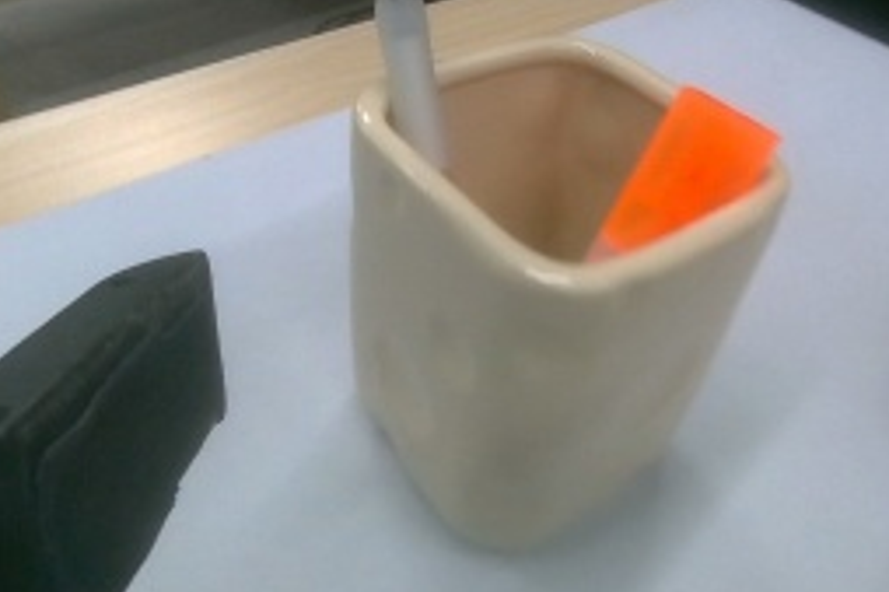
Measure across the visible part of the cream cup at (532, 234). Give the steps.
Real size ≈ 12.6 cm
Edges: (412, 476), (622, 57)
Apparent size = √((622 - 412)² + (476 - 57)²) = 469 px
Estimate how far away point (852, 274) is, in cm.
31.4
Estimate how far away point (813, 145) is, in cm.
38.5
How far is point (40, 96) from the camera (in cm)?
149.4
